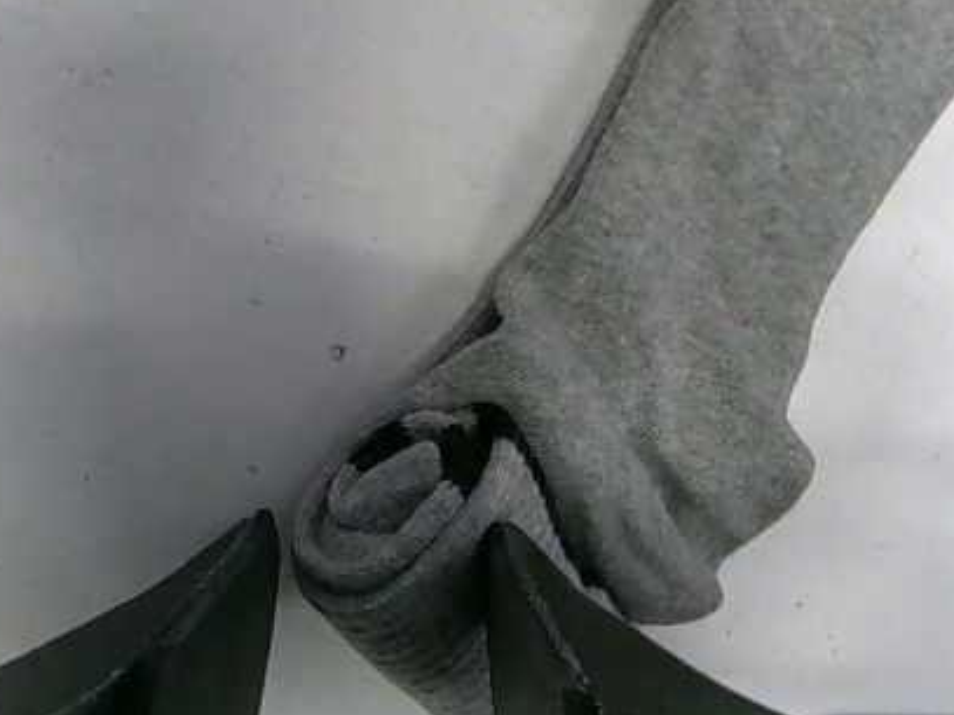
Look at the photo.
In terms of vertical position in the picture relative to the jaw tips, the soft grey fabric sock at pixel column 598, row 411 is further up.
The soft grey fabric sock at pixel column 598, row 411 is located 48 mm from the end effector's fingertips.
